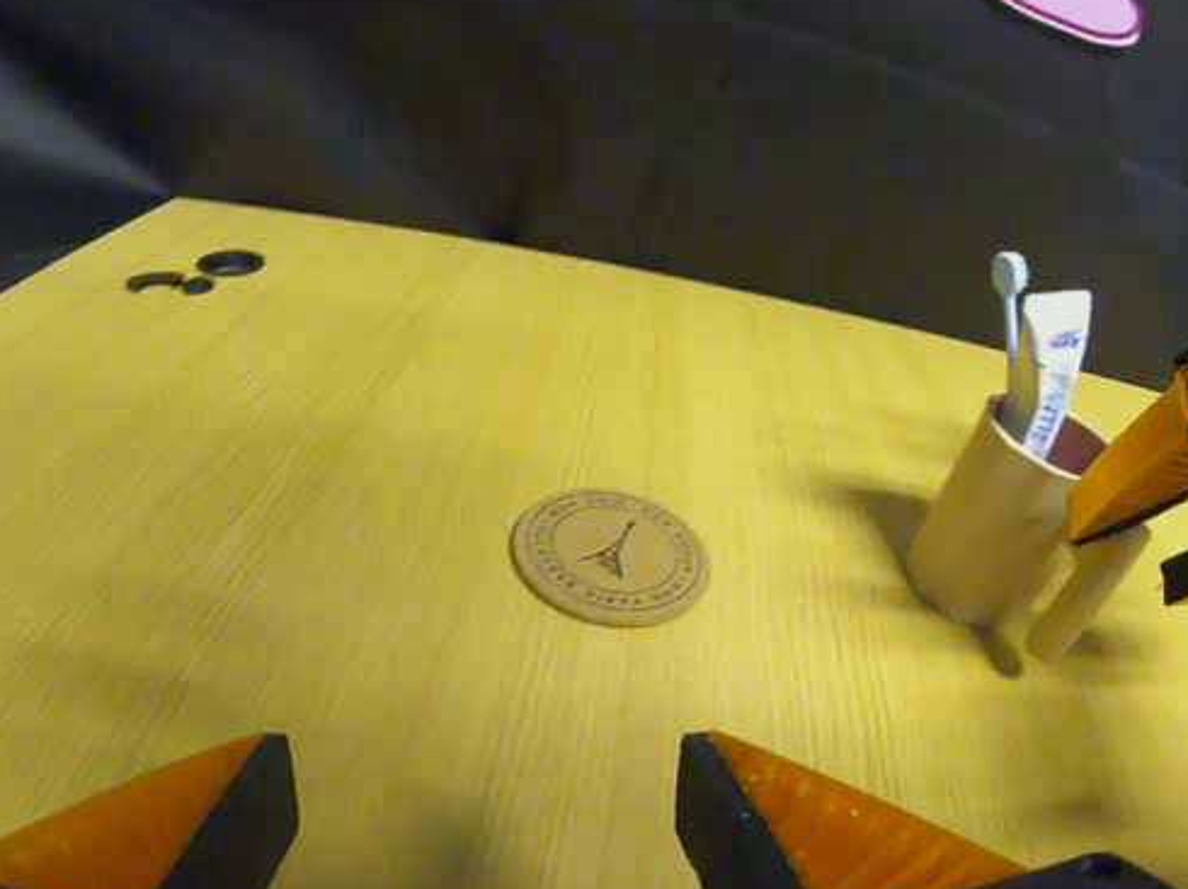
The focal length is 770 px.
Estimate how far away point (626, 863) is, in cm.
20.0
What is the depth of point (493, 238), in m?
0.605
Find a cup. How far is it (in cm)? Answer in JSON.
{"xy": [990, 519], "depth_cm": 29.0}
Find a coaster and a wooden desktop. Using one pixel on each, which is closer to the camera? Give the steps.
Coaster: pixel (607, 555), depth ≈ 32.7 cm
Wooden desktop: pixel (112, 534), depth ≈ 29.2 cm
Depths: 29.2 < 32.7
Closer: wooden desktop
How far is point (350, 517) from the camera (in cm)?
32.8
